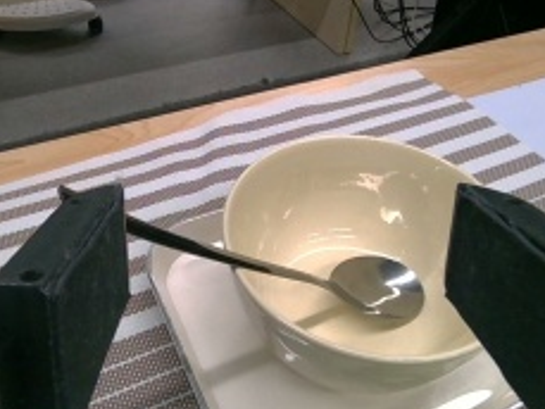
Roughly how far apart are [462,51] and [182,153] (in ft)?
1.044

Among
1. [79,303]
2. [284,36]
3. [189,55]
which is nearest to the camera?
[79,303]

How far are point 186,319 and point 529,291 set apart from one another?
19.2 cm

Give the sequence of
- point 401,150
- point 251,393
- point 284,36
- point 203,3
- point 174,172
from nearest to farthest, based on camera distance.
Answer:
1. point 251,393
2. point 401,150
3. point 174,172
4. point 284,36
5. point 203,3

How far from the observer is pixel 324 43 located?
173.5cm

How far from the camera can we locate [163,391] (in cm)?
22.5

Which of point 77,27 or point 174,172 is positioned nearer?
point 174,172

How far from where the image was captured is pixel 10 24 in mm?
1516

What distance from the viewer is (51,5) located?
1583 millimetres

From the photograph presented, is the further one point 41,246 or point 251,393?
point 251,393

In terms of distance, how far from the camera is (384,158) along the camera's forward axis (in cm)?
25.6

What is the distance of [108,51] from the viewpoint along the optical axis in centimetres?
161.3

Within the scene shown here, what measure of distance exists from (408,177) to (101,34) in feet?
5.464

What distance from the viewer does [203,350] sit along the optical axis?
239 millimetres

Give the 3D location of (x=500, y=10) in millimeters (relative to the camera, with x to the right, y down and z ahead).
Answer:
(598, -512, 1387)

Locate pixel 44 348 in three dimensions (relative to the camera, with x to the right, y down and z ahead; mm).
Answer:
(-30, 19, 66)

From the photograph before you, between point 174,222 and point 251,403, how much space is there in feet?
0.376

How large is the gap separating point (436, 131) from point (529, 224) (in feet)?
1.007

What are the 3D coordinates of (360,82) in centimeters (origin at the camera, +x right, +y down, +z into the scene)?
(7.1, -10.0, 42.6)

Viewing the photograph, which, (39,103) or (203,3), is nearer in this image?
(39,103)

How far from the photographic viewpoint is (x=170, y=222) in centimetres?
29.6

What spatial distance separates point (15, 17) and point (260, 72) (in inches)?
30.44

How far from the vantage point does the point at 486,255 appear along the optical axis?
0.093m
